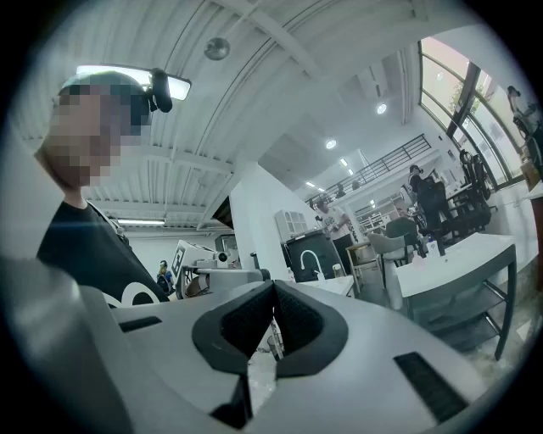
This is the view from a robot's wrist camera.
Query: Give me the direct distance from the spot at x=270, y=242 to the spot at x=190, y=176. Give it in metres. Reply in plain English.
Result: The distance of the spot at x=270, y=242 from the spot at x=190, y=176 is about 1.95 meters.
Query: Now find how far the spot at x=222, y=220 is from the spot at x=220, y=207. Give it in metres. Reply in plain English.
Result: distance from the spot at x=220, y=207 to the spot at x=222, y=220 is roughly 0.53 meters
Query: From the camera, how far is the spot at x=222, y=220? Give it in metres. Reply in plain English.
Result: Seen from the camera, the spot at x=222, y=220 lies at a depth of 3.57 meters.
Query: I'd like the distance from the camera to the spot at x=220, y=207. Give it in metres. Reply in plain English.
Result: The z-distance from the camera to the spot at x=220, y=207 is 3.20 meters.
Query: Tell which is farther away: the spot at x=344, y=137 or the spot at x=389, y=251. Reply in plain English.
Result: Between the spot at x=344, y=137 and the spot at x=389, y=251, the greater distance from the camera belongs to the spot at x=344, y=137.
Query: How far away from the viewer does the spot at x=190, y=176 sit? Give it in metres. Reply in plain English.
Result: The spot at x=190, y=176 is at a depth of 2.10 meters.
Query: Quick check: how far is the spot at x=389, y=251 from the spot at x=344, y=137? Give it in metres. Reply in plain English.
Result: The segment joining the spot at x=389, y=251 and the spot at x=344, y=137 has a length of 6.51 meters.
